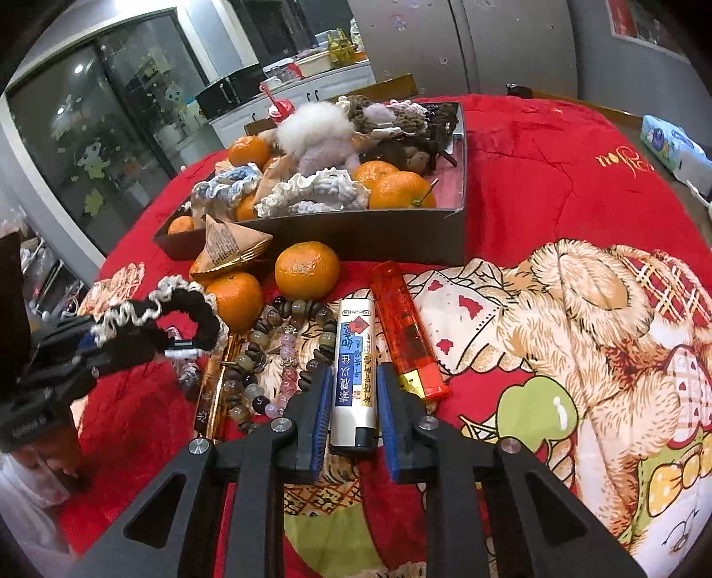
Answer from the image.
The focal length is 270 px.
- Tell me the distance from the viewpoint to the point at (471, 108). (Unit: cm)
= 29.6
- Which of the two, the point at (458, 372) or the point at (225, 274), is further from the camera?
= point at (225, 274)
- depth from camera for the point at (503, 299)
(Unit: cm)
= 12.7
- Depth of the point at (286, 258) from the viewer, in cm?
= 15.3
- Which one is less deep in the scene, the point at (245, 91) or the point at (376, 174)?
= point at (376, 174)
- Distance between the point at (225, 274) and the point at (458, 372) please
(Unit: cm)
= 14.6
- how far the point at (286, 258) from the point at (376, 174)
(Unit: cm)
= 7.9
